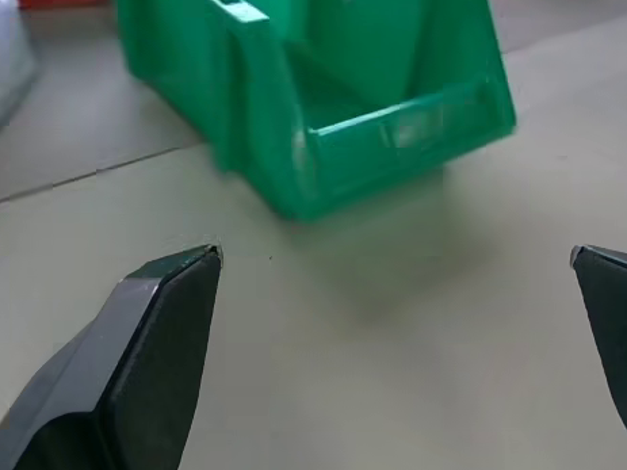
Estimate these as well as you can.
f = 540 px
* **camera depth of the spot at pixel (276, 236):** 21 centimetres
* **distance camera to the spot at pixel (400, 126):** 20 centimetres
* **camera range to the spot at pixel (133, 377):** 7 centimetres
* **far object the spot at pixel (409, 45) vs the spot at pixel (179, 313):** The spot at pixel (409, 45)
